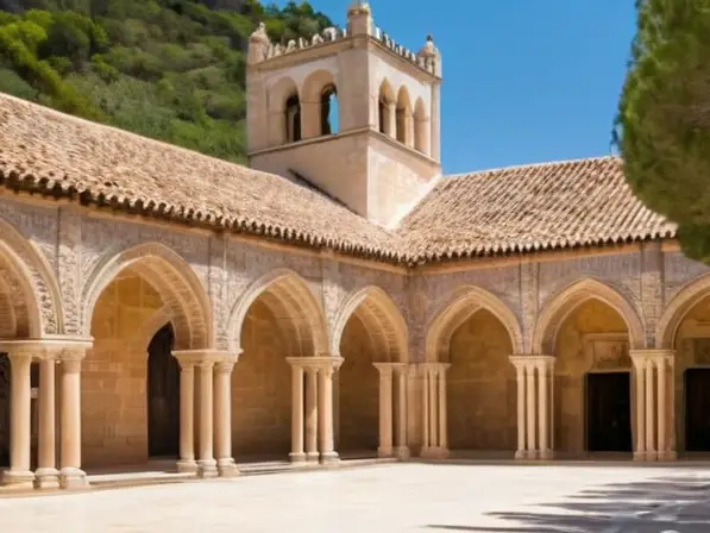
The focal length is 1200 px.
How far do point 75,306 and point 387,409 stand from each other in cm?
888

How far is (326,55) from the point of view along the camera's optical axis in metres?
26.8

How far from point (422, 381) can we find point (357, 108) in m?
6.36

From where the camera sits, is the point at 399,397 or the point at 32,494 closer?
the point at 32,494

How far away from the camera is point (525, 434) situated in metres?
22.4

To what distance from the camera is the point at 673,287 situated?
21010 millimetres

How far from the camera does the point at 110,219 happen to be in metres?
16.5

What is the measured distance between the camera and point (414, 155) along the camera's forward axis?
91.1 ft

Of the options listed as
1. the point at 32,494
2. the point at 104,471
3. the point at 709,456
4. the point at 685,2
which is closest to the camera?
the point at 685,2

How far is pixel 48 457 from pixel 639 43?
908 cm

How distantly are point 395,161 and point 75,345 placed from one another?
495 inches

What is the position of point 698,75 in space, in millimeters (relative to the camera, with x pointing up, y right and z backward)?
(1617, 2911, -10096)

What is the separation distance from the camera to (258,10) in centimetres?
6563

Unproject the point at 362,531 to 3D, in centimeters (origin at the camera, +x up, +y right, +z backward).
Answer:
(-233, 6, -1056)

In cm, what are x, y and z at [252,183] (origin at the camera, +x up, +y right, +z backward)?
(156, -192, -2261)

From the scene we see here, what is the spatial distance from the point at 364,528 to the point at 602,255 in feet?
39.3

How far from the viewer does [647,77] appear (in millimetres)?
10969

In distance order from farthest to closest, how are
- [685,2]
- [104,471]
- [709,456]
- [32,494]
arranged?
[709,456] → [104,471] → [32,494] → [685,2]

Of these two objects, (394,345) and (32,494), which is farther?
(394,345)

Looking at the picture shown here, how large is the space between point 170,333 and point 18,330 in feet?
20.6

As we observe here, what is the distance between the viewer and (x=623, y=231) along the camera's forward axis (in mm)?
21247

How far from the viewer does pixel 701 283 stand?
20.8 m
